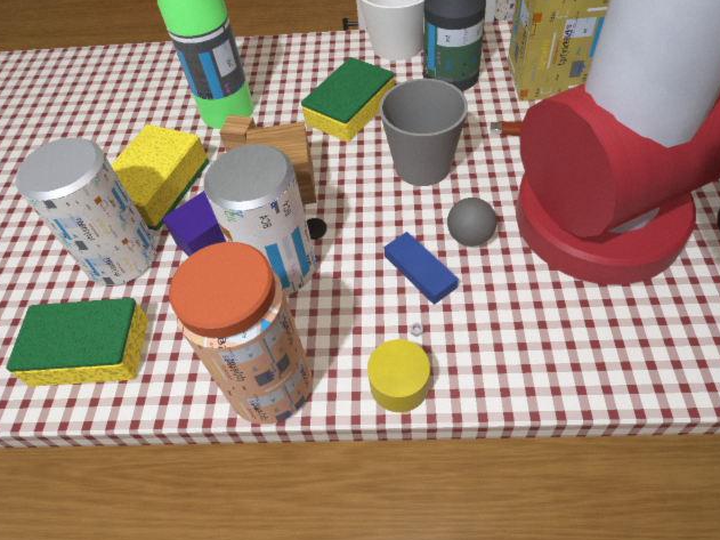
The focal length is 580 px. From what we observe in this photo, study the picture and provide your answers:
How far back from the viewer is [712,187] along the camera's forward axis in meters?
0.528

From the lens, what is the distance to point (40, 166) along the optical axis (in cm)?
43.8

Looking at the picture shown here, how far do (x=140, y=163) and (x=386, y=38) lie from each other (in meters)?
0.306

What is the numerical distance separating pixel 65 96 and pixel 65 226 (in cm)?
32.3

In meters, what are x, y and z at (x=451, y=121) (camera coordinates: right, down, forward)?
(0.087, -0.142, 0.545)

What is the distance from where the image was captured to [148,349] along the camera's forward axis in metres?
0.480

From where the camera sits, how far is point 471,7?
55.9 centimetres

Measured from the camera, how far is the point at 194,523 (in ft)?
3.750

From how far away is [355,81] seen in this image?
610mm

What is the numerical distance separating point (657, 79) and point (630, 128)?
0.042 meters

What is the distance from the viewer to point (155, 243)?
537mm

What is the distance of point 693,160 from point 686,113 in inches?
1.90

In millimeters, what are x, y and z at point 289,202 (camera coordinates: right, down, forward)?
(-52, -49, 420)

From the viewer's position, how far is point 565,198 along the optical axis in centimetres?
44.2

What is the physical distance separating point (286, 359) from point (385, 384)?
0.257ft

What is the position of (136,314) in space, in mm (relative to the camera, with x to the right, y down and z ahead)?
(-181, 36, 471)

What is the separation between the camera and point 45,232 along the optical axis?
0.564m
